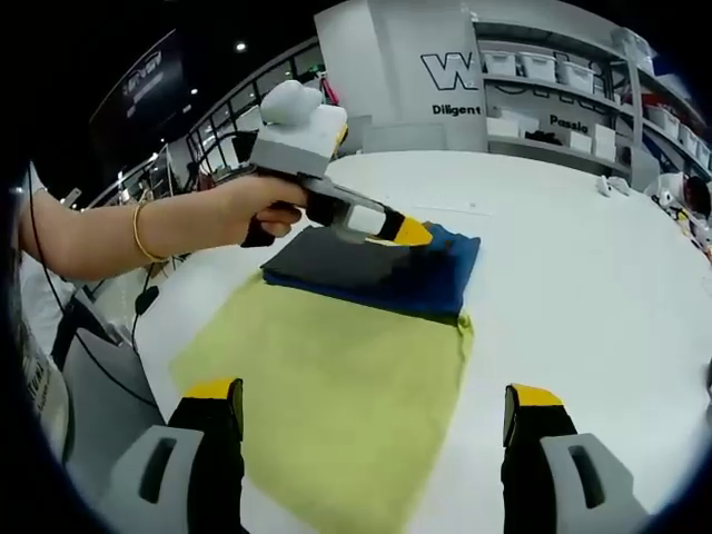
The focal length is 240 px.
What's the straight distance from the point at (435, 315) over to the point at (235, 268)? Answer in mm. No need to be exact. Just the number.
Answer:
395
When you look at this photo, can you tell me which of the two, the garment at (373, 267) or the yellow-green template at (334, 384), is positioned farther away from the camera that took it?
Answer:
garment
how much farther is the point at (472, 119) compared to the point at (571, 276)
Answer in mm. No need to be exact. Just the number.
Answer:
1632
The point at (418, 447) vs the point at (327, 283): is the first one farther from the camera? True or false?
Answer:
False.
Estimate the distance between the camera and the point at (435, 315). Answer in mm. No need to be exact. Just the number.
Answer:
251
